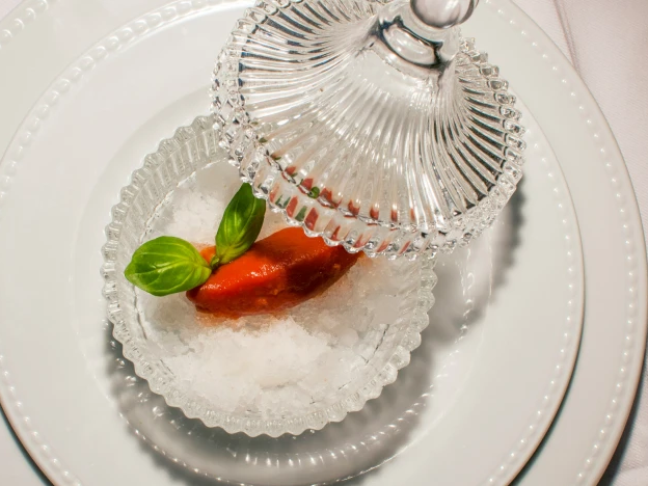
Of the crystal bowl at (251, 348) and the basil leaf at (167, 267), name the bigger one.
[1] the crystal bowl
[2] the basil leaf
1
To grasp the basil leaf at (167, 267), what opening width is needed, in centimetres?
2.1 cm
